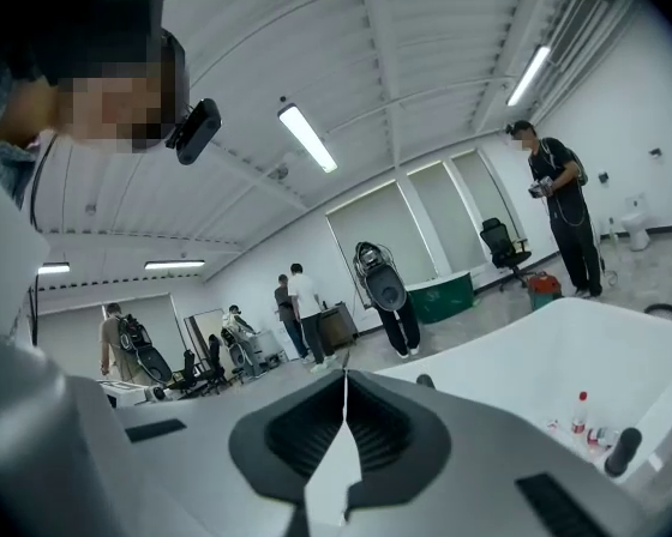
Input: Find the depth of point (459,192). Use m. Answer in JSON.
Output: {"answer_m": 2.81}
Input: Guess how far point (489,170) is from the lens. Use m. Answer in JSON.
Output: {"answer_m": 2.56}
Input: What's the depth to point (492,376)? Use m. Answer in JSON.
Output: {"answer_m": 0.54}
